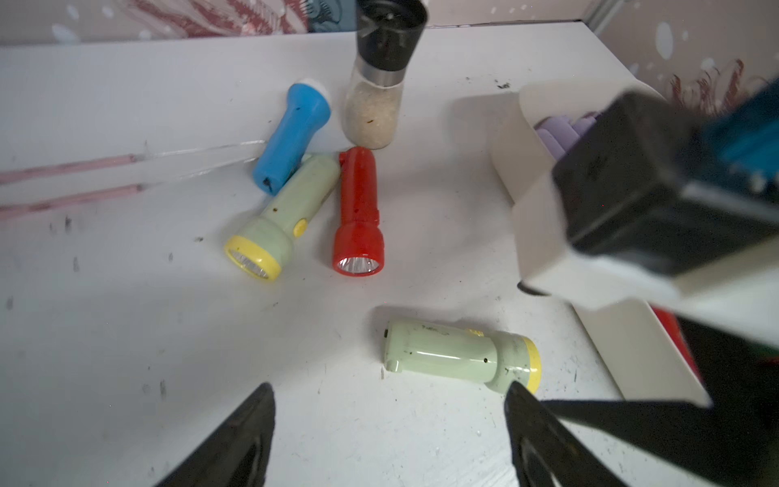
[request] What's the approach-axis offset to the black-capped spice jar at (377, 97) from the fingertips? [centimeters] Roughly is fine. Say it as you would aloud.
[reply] Twenty-four centimetres.
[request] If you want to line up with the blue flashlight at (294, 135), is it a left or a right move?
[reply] Left.
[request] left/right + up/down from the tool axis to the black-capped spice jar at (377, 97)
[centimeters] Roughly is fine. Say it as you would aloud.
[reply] One centimetre to the left and eight centimetres up.
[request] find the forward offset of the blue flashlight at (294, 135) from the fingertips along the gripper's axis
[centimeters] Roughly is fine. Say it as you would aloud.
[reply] Twenty-one centimetres.
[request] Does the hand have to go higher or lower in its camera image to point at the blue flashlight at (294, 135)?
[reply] Up.
